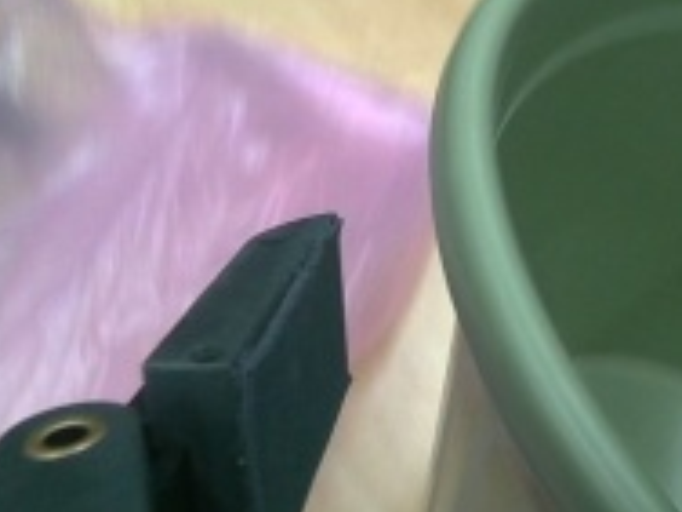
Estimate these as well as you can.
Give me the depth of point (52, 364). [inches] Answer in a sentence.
Point (52, 364) sits about 10.7 inches away.
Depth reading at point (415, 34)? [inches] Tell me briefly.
Close to 17.4 inches.
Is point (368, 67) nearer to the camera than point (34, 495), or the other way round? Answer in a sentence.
Pretty sure it's point (34, 495).
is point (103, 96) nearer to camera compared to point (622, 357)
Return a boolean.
false
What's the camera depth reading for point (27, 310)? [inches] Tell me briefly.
About 11.1 inches from the camera.
